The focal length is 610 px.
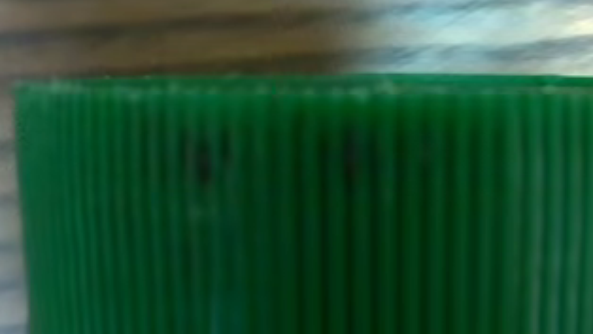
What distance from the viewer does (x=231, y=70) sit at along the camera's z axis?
95 millimetres

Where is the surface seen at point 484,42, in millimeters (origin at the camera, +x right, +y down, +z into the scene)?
(30, -20, 94)

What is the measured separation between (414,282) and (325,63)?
51mm

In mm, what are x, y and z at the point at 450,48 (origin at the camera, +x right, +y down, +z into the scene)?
(24, -19, 94)

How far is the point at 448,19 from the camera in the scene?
9.4 cm

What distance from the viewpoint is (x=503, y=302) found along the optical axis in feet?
0.169

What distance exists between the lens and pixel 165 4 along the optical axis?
0.303 feet

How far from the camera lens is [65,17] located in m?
0.093

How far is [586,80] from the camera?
9.4 centimetres

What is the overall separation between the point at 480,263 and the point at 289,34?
54 millimetres

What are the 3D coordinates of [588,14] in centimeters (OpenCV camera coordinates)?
(4.7, -2.5, 9.4)

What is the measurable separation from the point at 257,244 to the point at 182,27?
0.164ft

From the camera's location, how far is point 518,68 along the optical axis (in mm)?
95

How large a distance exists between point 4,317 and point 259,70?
0.182 ft

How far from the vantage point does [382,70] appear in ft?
0.311

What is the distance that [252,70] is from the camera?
0.310ft
